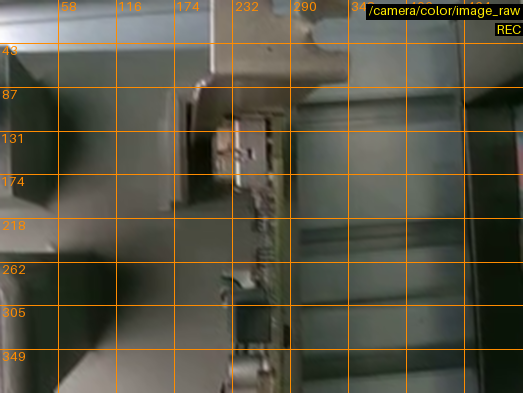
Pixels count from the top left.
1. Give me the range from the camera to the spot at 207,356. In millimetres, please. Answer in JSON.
{"answer_mm": 215}
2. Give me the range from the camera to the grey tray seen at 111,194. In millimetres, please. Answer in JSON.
{"answer_mm": 215}
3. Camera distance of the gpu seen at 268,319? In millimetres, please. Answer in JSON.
{"answer_mm": 151}
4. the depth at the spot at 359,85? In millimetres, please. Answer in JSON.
{"answer_mm": 232}
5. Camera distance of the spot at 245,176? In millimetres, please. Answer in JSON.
{"answer_mm": 143}
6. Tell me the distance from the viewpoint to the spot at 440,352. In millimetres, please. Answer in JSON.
{"answer_mm": 229}
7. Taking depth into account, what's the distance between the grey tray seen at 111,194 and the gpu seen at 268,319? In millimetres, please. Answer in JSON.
{"answer_mm": 84}
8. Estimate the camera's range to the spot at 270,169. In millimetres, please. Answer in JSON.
{"answer_mm": 143}
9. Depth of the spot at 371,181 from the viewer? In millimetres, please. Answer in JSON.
{"answer_mm": 230}
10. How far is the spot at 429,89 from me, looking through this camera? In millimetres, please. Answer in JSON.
{"answer_mm": 234}
